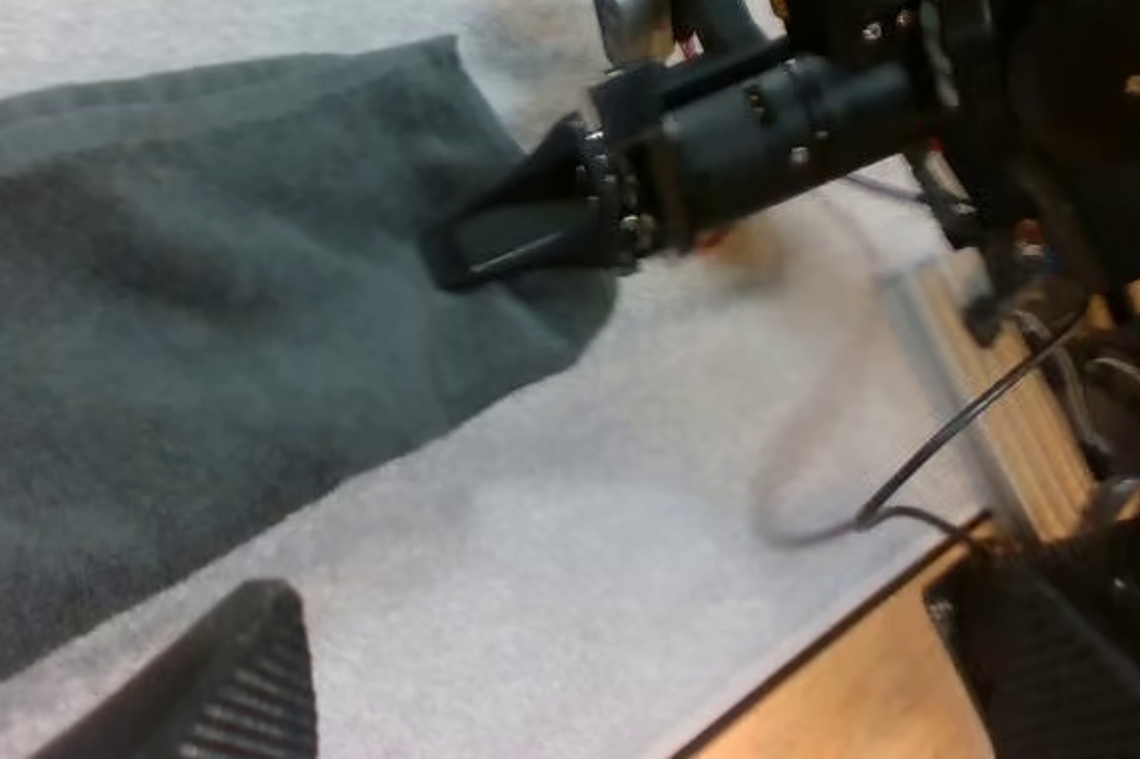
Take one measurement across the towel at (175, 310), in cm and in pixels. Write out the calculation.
Real span ≈ 14.9 cm
Edges: (54, 90), (287, 512)
Span in the image = √((287 - 54)² + (512 - 90)²) = 482 px
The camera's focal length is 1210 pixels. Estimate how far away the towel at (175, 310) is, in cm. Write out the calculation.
Distance = focal length × real span / span in the image = 1210 × 14.9 / 482 = 37.4 cm
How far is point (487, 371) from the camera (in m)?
0.444
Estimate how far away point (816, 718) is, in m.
0.482
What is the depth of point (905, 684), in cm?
52.7
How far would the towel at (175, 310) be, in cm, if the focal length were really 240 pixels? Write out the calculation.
Distance = focal length × real span / span in the image = 240 × 14.9 / 482 = 7.4 cm
